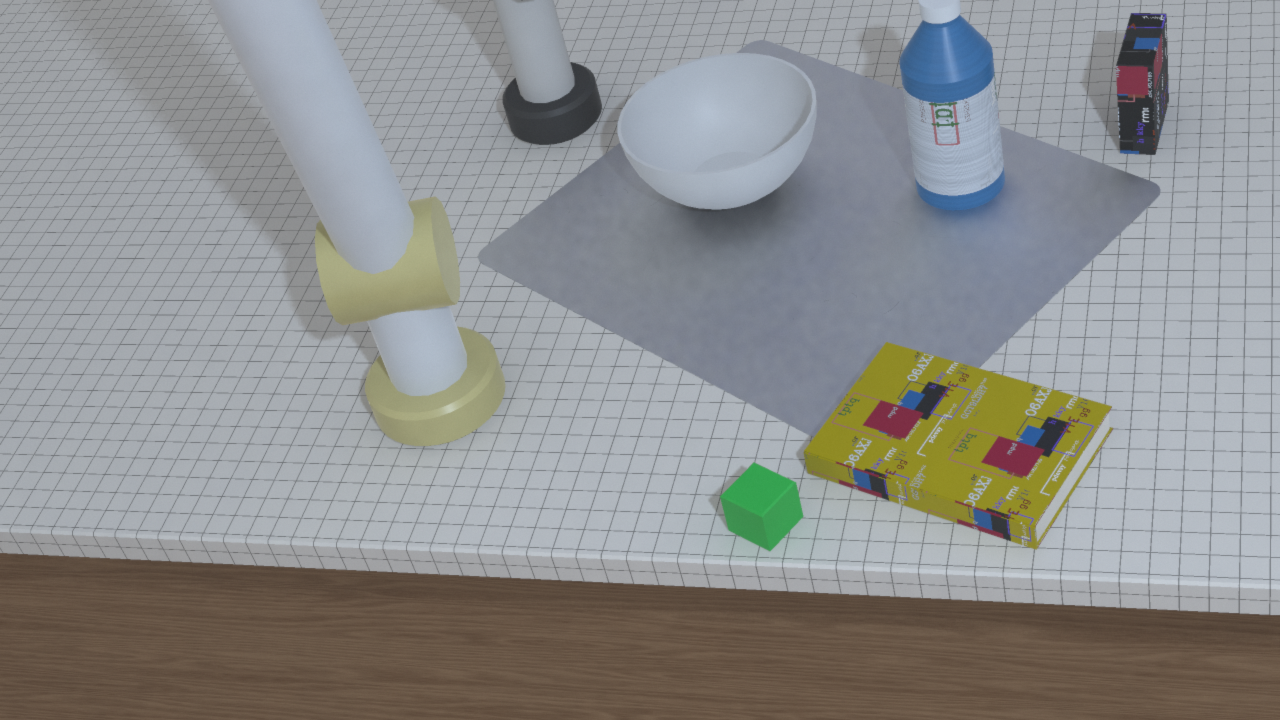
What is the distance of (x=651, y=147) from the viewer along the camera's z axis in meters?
1.626

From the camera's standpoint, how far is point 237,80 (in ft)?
6.214

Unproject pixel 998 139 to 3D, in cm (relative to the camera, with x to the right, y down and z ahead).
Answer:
(27.6, -17.0, 151.1)

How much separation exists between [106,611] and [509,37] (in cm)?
99.7

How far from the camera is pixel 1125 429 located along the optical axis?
133.0 cm

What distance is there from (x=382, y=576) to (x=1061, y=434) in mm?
1122

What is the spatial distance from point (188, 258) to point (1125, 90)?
0.795m

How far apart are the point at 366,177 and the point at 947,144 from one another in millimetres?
462

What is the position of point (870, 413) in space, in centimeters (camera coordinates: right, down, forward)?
(16.0, 3.7, 135.7)

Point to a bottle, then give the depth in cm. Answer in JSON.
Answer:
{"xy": [952, 110], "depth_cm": 146.8}

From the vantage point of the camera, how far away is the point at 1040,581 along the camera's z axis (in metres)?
1.255

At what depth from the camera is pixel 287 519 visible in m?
1.431

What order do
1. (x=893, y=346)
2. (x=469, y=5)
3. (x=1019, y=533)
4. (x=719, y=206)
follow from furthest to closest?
(x=469, y=5), (x=719, y=206), (x=893, y=346), (x=1019, y=533)

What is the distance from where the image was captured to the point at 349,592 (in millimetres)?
2241

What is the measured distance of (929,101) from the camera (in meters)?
1.468

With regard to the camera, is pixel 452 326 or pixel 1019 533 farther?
pixel 452 326

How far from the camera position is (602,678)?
6.806ft

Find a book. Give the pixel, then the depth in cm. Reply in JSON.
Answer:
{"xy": [960, 443], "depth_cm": 131.9}

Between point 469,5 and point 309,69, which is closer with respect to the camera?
point 309,69
